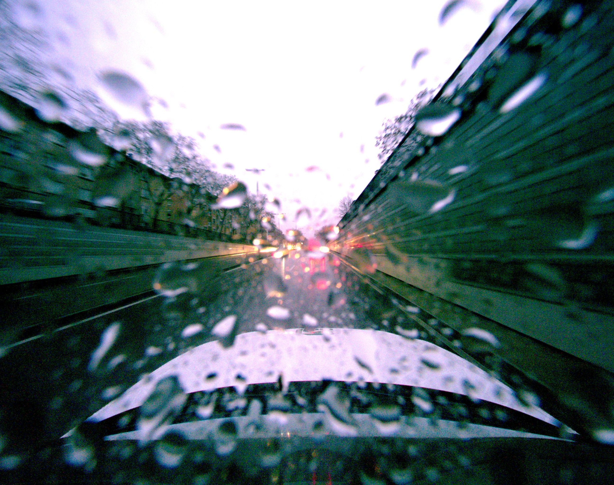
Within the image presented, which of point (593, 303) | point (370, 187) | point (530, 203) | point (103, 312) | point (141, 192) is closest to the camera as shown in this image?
point (593, 303)

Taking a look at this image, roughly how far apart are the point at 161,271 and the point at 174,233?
3.90m

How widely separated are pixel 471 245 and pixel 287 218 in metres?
35.7

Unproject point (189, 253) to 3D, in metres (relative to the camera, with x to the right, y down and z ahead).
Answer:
(-13.53, 1.38, 25.60)

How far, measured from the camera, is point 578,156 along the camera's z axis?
2.44 m

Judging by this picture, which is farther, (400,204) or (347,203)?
(347,203)

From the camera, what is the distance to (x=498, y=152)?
11.3ft

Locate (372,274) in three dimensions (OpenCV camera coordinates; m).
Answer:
(2.45, 1.33, 9.19)

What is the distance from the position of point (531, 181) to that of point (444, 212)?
204 cm

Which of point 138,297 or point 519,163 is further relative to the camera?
point 138,297

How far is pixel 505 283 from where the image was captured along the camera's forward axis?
3452 mm

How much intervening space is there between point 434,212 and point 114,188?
41.1m

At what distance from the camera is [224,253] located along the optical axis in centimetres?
3523

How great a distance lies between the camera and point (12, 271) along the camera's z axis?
10562 mm

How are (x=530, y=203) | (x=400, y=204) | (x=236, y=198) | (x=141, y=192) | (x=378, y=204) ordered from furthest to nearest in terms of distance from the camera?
(x=236, y=198)
(x=141, y=192)
(x=378, y=204)
(x=400, y=204)
(x=530, y=203)

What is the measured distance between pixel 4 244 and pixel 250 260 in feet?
38.1

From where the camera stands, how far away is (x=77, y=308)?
4925 mm

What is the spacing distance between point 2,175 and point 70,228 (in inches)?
662

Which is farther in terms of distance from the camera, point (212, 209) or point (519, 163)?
point (212, 209)

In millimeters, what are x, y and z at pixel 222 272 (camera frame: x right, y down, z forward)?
(-4404, 1562, 11443)

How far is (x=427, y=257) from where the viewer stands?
5.71m

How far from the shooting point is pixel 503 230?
345 cm

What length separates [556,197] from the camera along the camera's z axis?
2.67 metres
